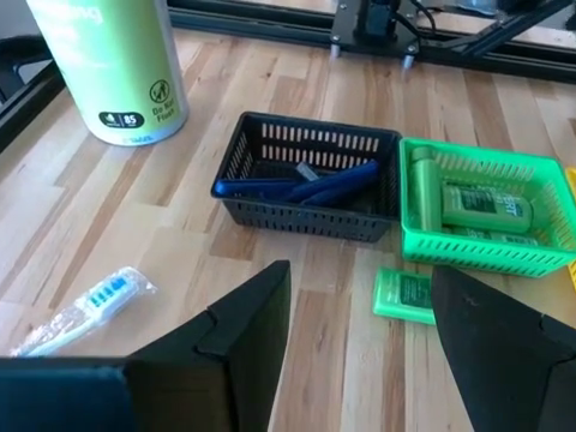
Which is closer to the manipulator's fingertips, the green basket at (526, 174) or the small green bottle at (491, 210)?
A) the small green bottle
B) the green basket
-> A) the small green bottle
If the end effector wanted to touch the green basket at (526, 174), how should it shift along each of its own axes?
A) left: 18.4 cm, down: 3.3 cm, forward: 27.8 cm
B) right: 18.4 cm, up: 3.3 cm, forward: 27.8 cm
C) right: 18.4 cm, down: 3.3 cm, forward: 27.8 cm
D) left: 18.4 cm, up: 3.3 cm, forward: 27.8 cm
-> C) right: 18.4 cm, down: 3.3 cm, forward: 27.8 cm
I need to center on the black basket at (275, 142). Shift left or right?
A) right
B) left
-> B) left
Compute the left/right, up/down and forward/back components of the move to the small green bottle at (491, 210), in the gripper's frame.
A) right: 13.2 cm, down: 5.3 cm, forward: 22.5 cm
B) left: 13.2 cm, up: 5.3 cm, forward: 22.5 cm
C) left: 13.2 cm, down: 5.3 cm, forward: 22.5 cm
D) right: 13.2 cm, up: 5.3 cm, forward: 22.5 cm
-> A) right: 13.2 cm, down: 5.3 cm, forward: 22.5 cm
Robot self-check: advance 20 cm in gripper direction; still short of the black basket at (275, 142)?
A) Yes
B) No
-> A) Yes
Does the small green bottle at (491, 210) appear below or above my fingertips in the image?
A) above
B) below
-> A) above
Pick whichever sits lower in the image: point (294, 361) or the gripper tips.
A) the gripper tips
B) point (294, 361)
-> B) point (294, 361)
